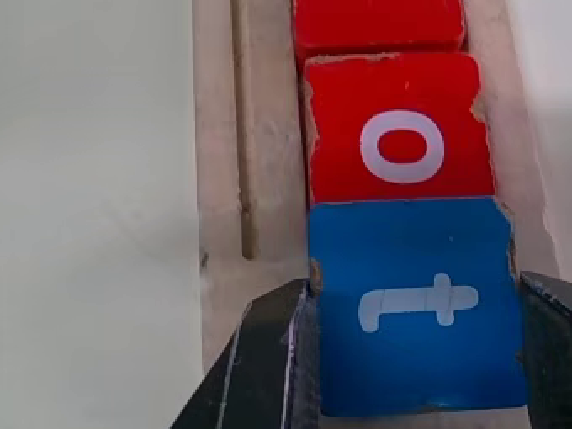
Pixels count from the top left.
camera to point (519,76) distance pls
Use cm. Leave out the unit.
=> 12.3
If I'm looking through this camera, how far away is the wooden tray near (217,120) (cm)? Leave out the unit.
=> 12.3
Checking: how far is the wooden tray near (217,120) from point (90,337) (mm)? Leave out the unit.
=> 44
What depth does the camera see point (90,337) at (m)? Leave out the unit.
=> 0.113
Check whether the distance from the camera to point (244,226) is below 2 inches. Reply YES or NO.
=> NO
